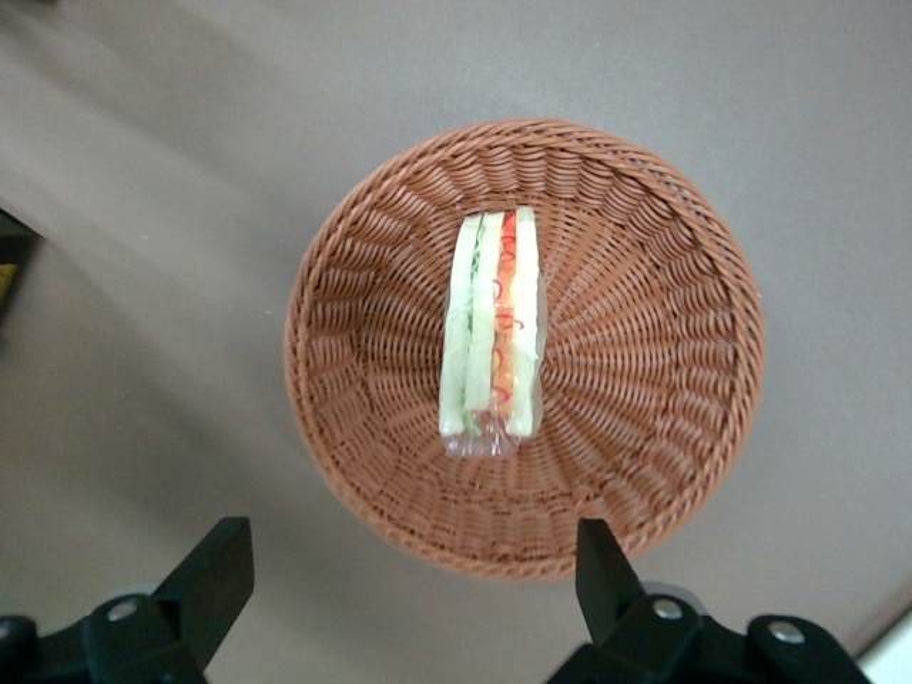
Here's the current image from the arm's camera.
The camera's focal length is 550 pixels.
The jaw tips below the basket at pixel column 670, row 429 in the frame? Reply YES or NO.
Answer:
YES
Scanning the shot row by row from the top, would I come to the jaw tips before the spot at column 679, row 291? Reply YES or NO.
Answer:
NO
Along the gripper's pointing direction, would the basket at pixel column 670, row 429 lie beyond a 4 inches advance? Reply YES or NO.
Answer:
YES
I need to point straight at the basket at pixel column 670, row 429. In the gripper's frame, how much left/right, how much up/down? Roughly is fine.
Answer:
Right by 16 centimetres, down by 4 centimetres
